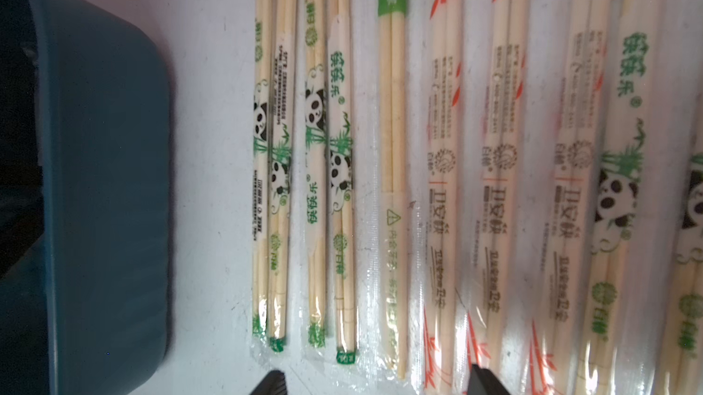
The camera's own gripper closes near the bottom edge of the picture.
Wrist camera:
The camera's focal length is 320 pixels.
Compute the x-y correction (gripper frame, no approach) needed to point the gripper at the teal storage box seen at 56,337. 150 millimeters left / 26 millimeters down
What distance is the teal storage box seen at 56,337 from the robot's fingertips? approximately 158 millimeters
